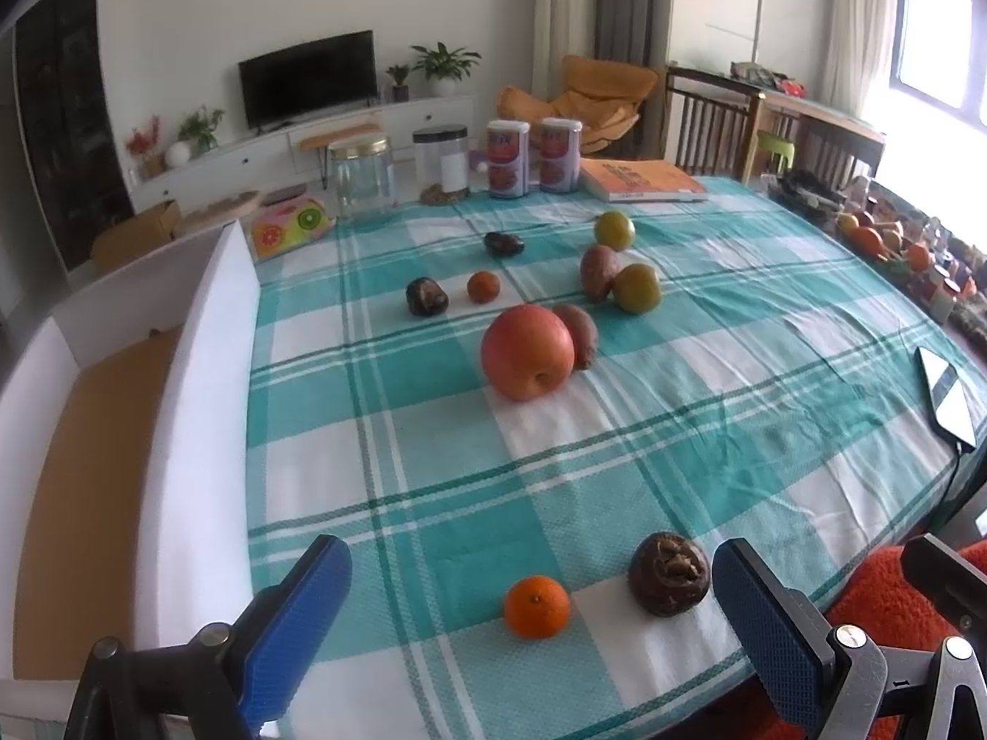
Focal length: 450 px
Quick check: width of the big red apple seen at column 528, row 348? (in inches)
2.6

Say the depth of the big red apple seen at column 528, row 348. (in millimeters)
301

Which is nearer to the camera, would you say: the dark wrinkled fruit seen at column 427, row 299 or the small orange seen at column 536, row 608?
small orange

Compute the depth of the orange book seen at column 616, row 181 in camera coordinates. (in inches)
25.2

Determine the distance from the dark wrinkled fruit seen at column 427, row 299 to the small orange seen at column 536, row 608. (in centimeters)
29.8

